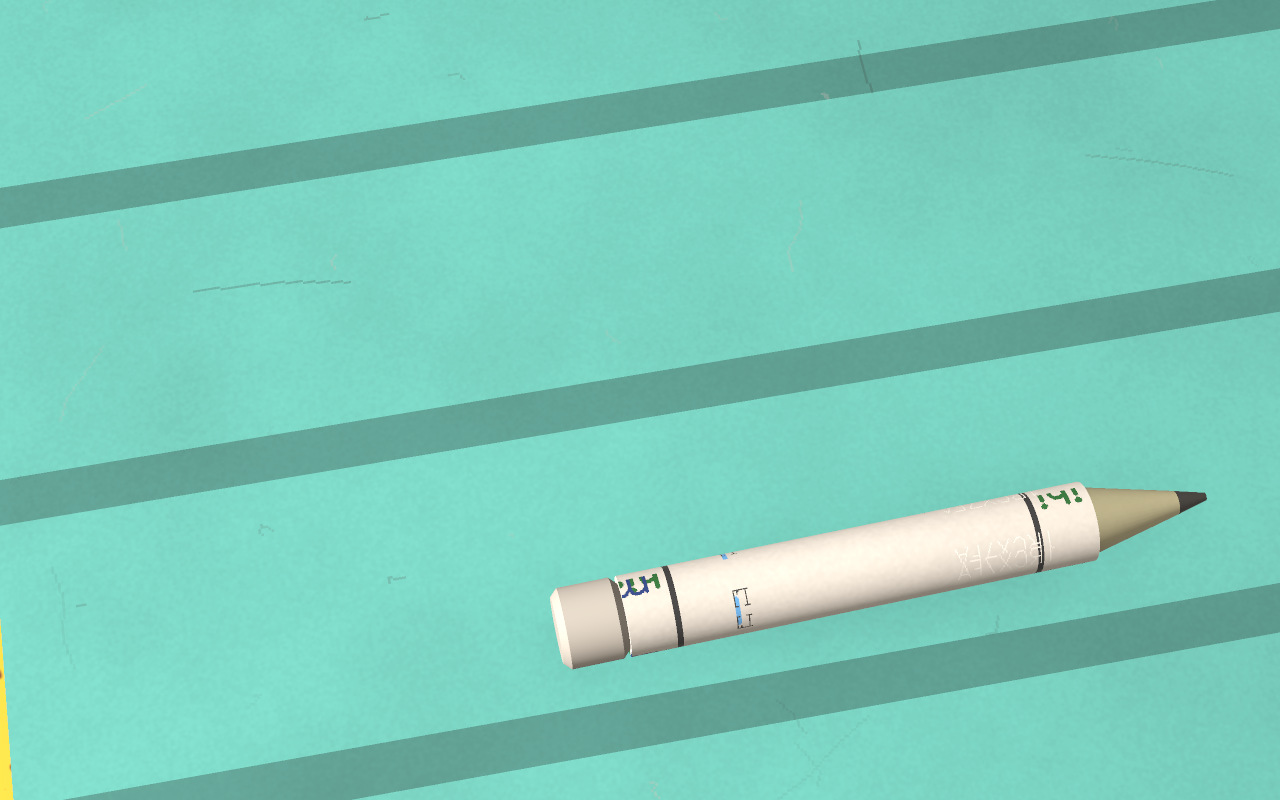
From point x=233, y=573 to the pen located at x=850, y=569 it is 0.084 m.
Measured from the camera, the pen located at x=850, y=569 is 0.292 m away.
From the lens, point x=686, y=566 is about 0.293 m away.
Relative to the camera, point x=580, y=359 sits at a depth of 0.316 m.
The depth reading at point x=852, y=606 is 0.294 m.
